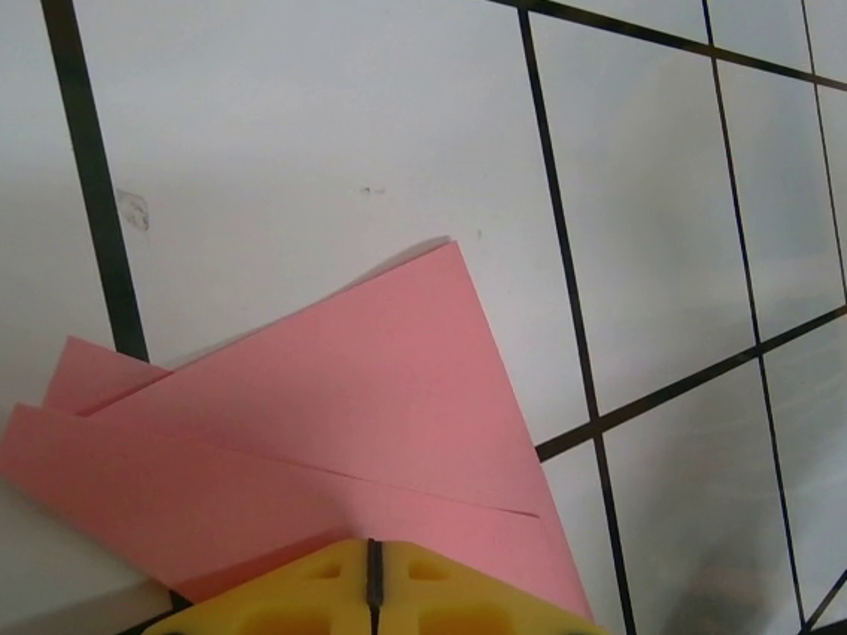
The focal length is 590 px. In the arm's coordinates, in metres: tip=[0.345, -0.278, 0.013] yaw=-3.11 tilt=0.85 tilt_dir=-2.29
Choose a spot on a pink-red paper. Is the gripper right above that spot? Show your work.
Pink-red paper: at (378, 392)
Where the gripper would land: (359, 564)
Error right in the picture ≈ 0.002 m
Error up in the picture ≈ 0.028 m
Picture right, in the arm's axes = (cos(yaw), sin(yaw)) = (cos(-3.11), sin(-3.11)) = (-1.000, -0.032)
Picture up, in the arm's axes = (-sin(yaw), cos(yaw)) = (0.032, -1.000)
Move = error right × picture right + error up × picture up = 0.002 × (-1.000, -0.032) + 0.028 × (0.032, -1.000) = (-0.001, -0.028) m
Goal = tip + move = (0.345, -0.278) + (-0.001, -0.028) = (0.344, -0.306) m
Distance to move = √((-0.001)² + (-0.028)²) = 0.028 m
Lined up (within 0.02 m)? 0.028 ≥ 0.02, so no
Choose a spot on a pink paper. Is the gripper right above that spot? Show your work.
Pink paper: at (206, 516)
Where the gripper would land: (359, 564)
Error right in the picture ≈ -0.028 m
Error up in the picture ≈ 0.011 m
Picture right, in the arm's axes = (cos(yaw), sin(yaw)) = (cos(-3.11), sin(-3.11)) = (-1.000, -0.032)
Picture up, in the arm's axes = (-sin(yaw), cos(yaw)) = (0.032, -1.000)
Move = error right × picture right + error up × picture up = -0.028 × (-1.000, -0.032) + 0.011 × (0.032, -1.000) = (0.028, -0.010) m
Goal = tip + move = (0.345, -0.278) + (0.028, -0.010) = (0.373, -0.288) m
Distance to move = √(0.028² + (-0.010)²) = 0.030 m
Lined up (within 0.02 m)? 0.030 ≥ 0.02, so no
